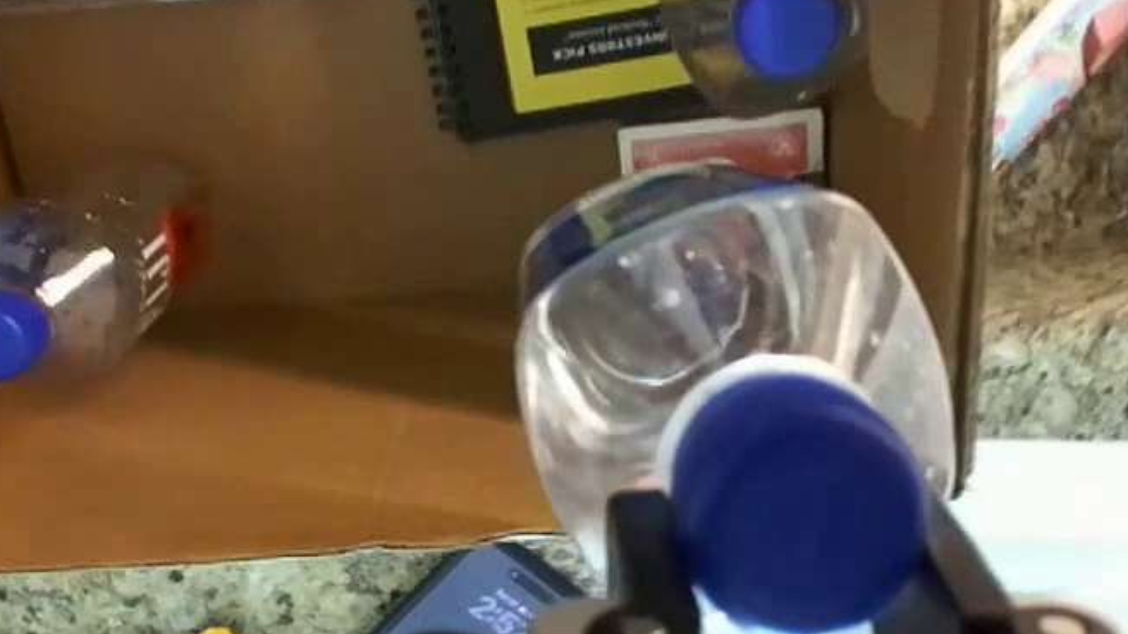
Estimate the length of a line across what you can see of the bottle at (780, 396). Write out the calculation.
Actual size ≈ 6.5 cm
Edges: (523, 416), (948, 384)
Size in the image = √((948 − 523)² + (416 − 384)²) = 426 px
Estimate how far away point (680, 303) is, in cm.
18.5
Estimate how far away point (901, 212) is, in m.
0.414
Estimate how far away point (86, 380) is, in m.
0.540
